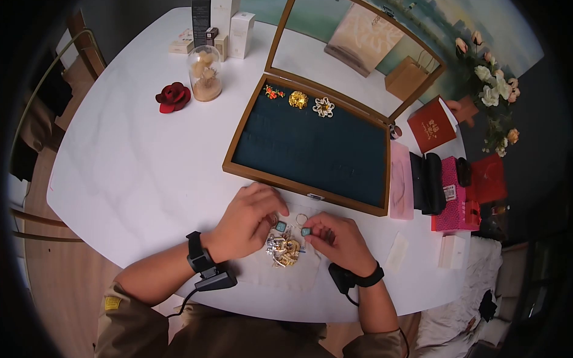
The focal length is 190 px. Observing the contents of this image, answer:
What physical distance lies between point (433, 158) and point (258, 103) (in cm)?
48.7

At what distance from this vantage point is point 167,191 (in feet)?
0.984

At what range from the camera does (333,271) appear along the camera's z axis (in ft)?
1.010

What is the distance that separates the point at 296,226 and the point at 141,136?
387 millimetres

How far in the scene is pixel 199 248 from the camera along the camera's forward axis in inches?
9.54

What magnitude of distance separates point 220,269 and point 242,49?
494 millimetres

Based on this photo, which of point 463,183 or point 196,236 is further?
point 463,183

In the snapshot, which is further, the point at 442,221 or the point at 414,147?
the point at 414,147

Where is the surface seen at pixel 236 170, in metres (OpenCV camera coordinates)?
(-0.087, -0.016, 0.321)

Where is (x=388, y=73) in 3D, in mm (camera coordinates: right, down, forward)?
(367, -396, 536)

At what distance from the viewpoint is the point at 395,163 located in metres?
0.426

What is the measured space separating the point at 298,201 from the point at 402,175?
0.287 metres

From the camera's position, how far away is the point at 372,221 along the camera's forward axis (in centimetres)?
38.6

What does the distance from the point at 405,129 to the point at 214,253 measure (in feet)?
2.064

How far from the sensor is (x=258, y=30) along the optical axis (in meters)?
0.418

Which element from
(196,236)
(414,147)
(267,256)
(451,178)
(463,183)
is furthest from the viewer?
(414,147)

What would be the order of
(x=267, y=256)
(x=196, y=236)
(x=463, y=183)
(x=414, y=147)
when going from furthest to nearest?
(x=414, y=147) → (x=463, y=183) → (x=267, y=256) → (x=196, y=236)

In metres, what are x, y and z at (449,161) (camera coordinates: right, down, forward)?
(0.485, -0.059, 0.400)

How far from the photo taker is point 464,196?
14.35 inches

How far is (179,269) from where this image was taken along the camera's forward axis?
21.7 cm

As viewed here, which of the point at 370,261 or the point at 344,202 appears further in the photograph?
the point at 344,202

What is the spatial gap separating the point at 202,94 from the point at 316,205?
1.112ft

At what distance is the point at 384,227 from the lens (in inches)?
15.37
